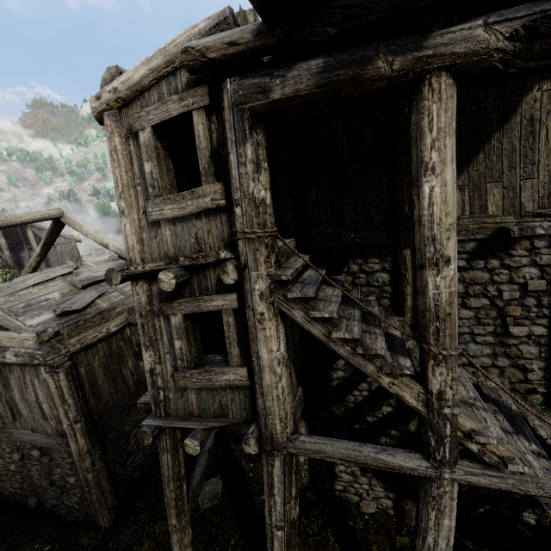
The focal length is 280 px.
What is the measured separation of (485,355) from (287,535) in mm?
4805

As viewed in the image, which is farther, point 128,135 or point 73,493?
point 73,493

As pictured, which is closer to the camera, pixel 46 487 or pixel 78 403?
pixel 78 403

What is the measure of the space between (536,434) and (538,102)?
524cm

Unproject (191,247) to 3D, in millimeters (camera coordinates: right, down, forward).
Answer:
(-1310, -437, 4301)

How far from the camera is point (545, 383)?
5.11 metres

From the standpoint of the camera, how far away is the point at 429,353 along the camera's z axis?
3.42 metres

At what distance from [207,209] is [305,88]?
2021 mm

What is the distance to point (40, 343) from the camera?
6.75m

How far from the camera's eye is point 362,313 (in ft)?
15.5

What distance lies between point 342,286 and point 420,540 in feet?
12.7

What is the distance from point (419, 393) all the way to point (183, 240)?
3.98m

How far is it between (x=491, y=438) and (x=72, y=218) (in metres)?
14.1

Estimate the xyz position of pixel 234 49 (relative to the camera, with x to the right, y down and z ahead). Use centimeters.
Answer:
(-46, -254, 310)

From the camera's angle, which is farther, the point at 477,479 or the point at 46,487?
the point at 46,487

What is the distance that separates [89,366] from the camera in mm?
7641

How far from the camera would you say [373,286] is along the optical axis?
5613mm

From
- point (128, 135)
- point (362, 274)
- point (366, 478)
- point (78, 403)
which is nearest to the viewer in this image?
point (128, 135)

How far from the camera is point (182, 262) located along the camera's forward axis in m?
4.27

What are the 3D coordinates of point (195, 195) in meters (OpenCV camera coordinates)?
(-1.16, -1.17, 4.01)

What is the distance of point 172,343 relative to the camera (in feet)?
15.6

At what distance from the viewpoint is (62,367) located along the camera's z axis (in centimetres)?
681

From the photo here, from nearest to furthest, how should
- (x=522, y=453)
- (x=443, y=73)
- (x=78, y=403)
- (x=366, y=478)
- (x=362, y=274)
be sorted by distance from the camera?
1. (x=443, y=73)
2. (x=522, y=453)
3. (x=362, y=274)
4. (x=366, y=478)
5. (x=78, y=403)
